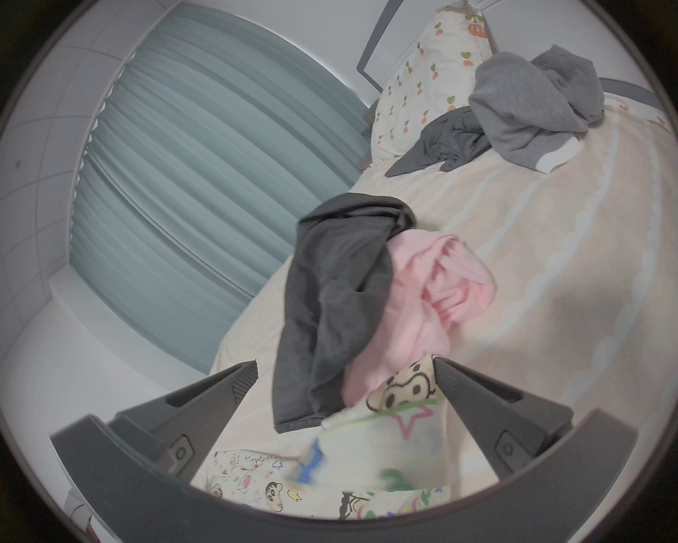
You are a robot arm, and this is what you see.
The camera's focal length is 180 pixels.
Q: How far does the point at (361,322) lie from the point of view of this shot? A rough figure will do.
A: ~11 centimetres
Q: Checking: how far is the point at (309,141) from my camera right now? A rough figure will do.
A: ~108 centimetres
Q: Give the depth of the point at (224,357) relative to the camera. A rough figure will do.
A: ~87 centimetres
Q: What is the distance between the camera and the point at (282,414)? A rough figure will do.
A: ~14 centimetres
Q: How much further away from here is the point at (222,133) than the point at (480,214)? A rough figure will do.
A: ~72 centimetres
